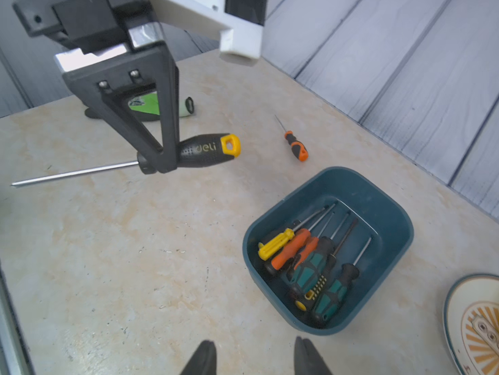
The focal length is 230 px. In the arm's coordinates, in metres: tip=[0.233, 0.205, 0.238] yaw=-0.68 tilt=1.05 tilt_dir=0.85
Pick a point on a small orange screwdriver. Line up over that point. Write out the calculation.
Small orange screwdriver: at (295, 146)
Going straight down, the gripper lands at: (242, 365)
Error right in the image ~ 0.090 m
Error up in the image ~ 0.348 m
Image right, in the arm's axes = (cos(yaw), sin(yaw)) = (cos(-0.68), sin(-0.68)) = (0.778, -0.629)
Image up, in the arm's axes = (-sin(yaw), cos(yaw)) = (0.629, 0.778)
Move = error right * image right + error up * image up = 0.090 * (0.778, -0.629) + 0.348 * (0.629, 0.778) = (0.289, 0.214) m
Target = tip + move = (0.233, 0.205) + (0.289, 0.214) = (0.522, 0.419) m
Length of the move = sqrt(0.289**2 + 0.214**2) = 0.360 m
Lined up before the move (within 0.02 m)? 0.360 >= 0.02, so no
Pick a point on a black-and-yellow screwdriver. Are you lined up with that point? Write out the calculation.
Black-and-yellow screwdriver: at (203, 149)
Going straight down, the gripper lands at: (242, 365)
Error right in the image ~ -0.044 m
Error up in the image ~ 0.132 m
Image right, in the arm's axes = (cos(yaw), sin(yaw)) = (cos(-0.68), sin(-0.68)) = (0.778, -0.629)
Image up, in the arm's axes = (-sin(yaw), cos(yaw)) = (0.629, 0.778)
Move = error right * image right + error up * image up = -0.044 * (0.778, -0.629) + 0.132 * (0.629, 0.778) = (0.049, 0.130) m
Target = tip + move = (0.233, 0.205) + (0.049, 0.130) = (0.282, 0.335) m
Length of the move = sqrt(0.049**2 + 0.130**2) = 0.139 m
Lined up (within 0.02 m)? 0.139 >= 0.02, so no
